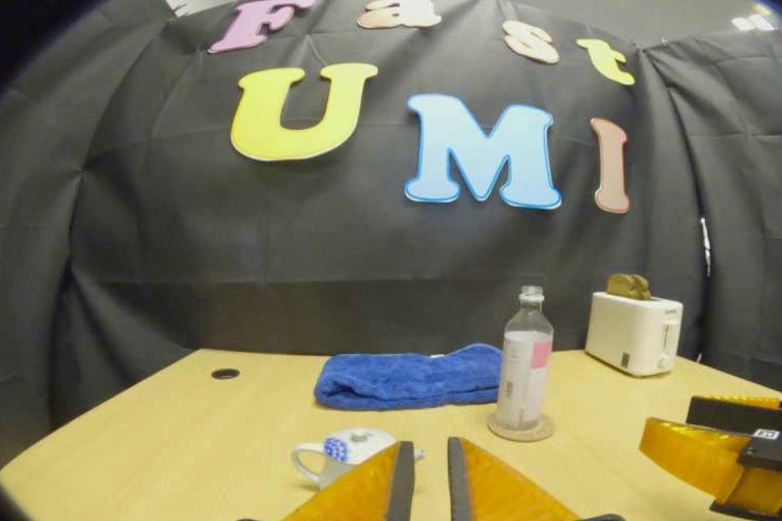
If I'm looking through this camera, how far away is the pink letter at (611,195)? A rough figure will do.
The depth of the pink letter at (611,195) is 767 mm.
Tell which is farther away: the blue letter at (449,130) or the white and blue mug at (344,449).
When the blue letter at (449,130) and the white and blue mug at (344,449) are compared by camera distance, the farther is the blue letter.
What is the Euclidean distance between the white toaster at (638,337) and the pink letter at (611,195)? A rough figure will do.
The vector from the white toaster at (638,337) to the pink letter at (611,195) has a length of 464 mm.
